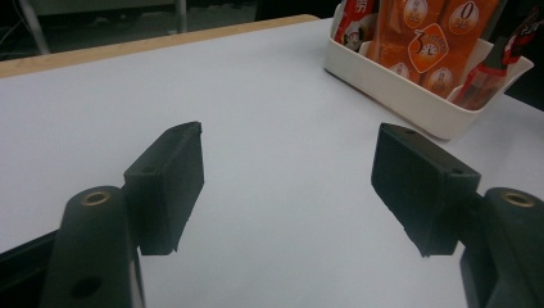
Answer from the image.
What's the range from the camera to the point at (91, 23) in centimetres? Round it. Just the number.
183
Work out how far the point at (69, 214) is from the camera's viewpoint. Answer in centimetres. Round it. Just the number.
6
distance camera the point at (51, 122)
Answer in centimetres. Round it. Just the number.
26
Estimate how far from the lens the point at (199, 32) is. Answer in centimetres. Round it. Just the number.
47
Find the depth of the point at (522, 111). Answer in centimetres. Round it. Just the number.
46
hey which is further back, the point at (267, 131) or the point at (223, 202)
point at (267, 131)
